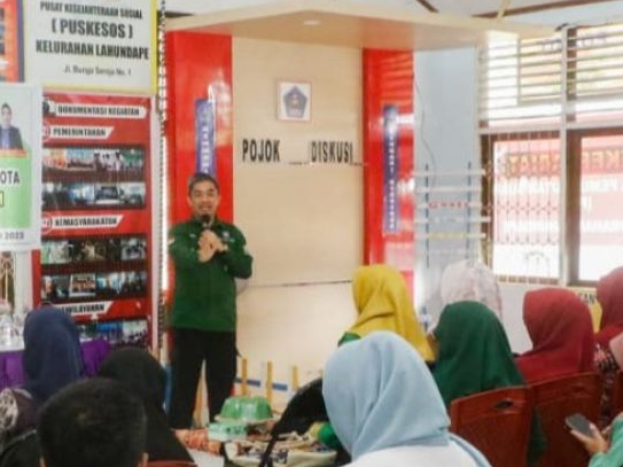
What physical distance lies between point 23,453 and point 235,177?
4916mm

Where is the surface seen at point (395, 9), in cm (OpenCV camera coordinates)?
(47, -129, 726)

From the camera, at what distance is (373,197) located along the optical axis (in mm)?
8706

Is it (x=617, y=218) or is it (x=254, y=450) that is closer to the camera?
(x=254, y=450)

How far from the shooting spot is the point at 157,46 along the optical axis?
751 centimetres

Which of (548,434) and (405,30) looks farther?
(405,30)

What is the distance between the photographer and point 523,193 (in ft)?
29.1

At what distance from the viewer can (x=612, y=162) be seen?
840 cm

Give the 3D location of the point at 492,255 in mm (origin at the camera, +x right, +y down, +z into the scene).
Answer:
(1299, 164, 9036)

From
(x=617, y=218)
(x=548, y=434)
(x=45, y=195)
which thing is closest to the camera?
(x=548, y=434)

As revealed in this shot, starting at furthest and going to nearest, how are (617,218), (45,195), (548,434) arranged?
(617,218)
(45,195)
(548,434)

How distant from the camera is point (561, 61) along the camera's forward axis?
8.58 metres

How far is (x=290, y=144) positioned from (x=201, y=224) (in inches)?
59.7

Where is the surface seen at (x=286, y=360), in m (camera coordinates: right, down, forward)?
(-0.17, 0.86, 8.23)

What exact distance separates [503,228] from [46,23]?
373 cm

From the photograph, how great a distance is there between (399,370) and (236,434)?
81.7 inches

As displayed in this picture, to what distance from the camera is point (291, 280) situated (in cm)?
824

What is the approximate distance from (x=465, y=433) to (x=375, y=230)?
5.02 metres

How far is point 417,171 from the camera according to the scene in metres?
9.18

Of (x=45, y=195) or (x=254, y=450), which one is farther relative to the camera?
(x=45, y=195)

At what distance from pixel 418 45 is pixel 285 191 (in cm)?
143

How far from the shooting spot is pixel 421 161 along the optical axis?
926 cm

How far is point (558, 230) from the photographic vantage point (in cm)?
866
